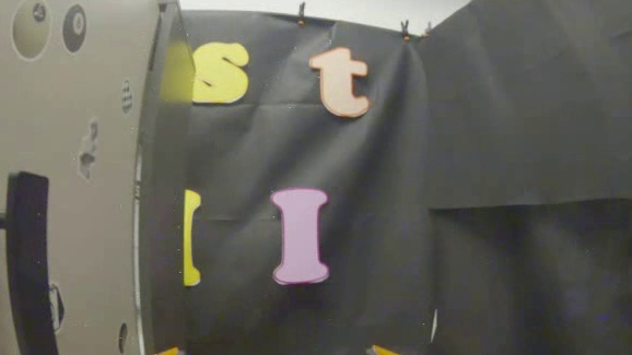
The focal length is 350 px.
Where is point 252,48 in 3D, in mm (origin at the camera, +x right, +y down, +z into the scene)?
(-194, -490, 1071)

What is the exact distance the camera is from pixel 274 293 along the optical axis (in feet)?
3.088

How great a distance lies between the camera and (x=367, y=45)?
3.662 feet

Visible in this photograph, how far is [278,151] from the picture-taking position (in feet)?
3.346

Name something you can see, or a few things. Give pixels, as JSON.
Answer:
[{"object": "pale grey shoe cabinet door", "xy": [57, 175]}, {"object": "long black handle", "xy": [32, 290]}]

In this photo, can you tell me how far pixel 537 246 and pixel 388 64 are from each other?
30.63 inches

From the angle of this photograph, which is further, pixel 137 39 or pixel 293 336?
pixel 293 336

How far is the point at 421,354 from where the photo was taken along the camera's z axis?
918 millimetres

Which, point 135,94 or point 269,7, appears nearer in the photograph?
point 135,94

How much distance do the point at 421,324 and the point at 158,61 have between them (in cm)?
101.1

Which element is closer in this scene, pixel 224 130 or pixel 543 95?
pixel 543 95

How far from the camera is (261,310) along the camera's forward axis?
0.925 metres

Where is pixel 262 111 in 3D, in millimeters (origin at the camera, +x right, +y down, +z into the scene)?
(-155, -230, 1042)

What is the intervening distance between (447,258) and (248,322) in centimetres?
60.5

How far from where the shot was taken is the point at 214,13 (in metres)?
1.074

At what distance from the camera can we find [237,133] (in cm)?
102.1

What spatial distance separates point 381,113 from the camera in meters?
1.060

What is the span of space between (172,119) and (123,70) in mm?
210
